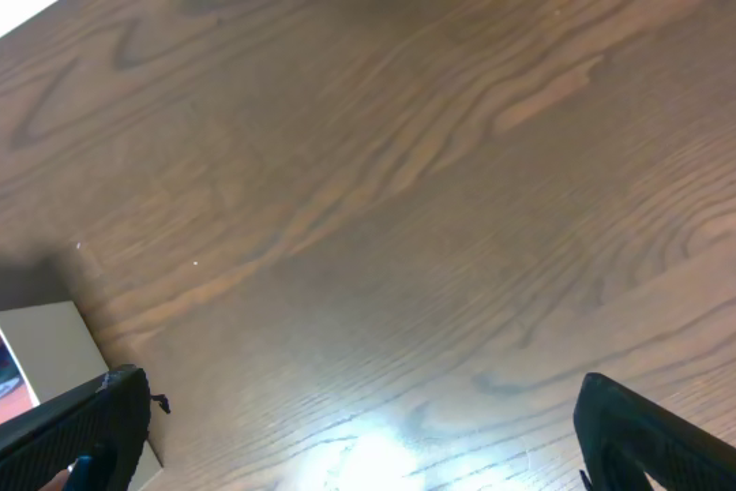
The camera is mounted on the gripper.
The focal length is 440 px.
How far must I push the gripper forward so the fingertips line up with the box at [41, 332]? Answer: 24.3 cm
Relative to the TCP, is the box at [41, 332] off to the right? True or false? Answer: False
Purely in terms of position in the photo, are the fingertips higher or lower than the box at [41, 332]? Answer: Lower
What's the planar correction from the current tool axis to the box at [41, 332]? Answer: 27.8 cm to the left, then 15.8 cm down
